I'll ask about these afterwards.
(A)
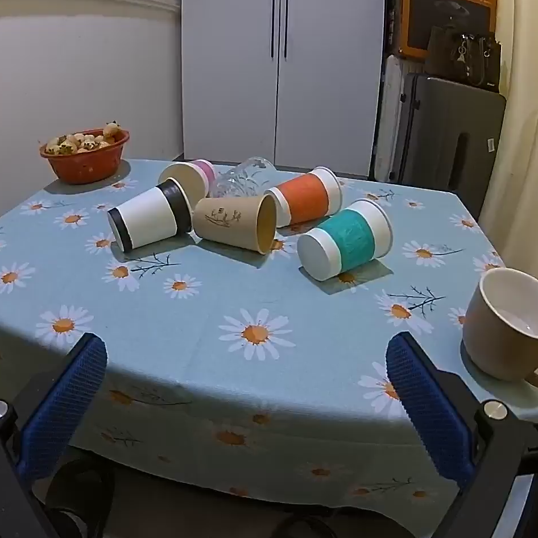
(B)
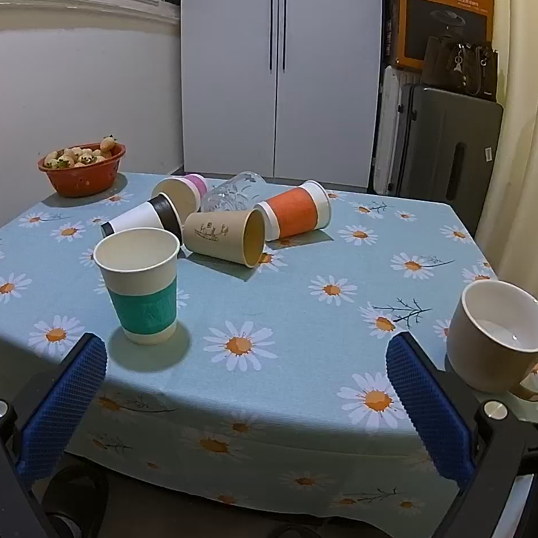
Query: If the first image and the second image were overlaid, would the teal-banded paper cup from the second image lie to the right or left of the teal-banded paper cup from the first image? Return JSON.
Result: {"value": "left"}
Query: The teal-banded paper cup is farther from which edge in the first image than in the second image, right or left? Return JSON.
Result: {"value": "left"}
